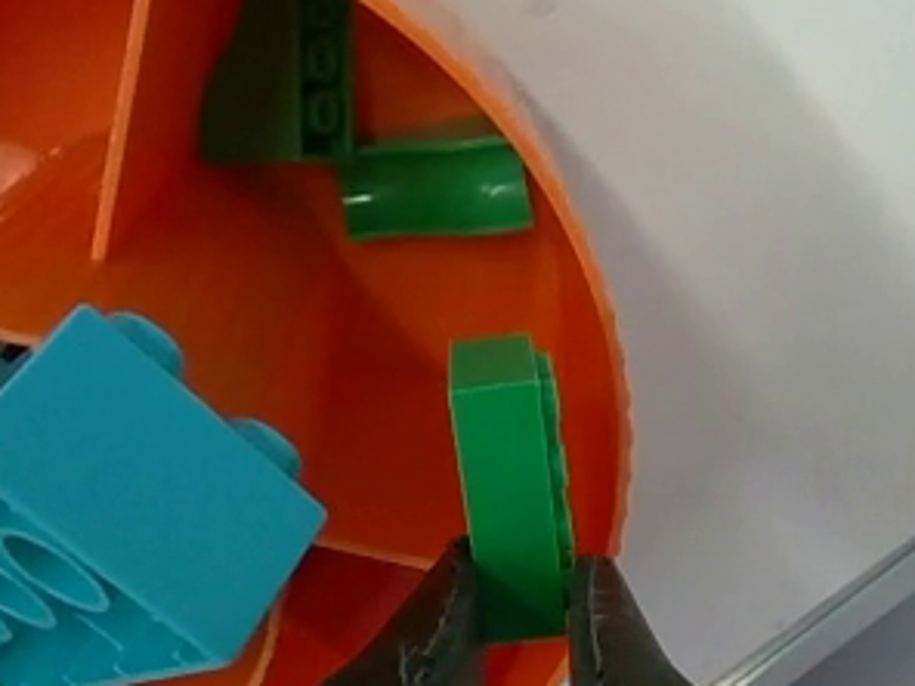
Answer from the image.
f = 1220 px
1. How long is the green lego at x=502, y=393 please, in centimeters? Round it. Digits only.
3
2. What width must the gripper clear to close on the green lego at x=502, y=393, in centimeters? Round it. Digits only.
1
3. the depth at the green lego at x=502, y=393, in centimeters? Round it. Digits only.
13
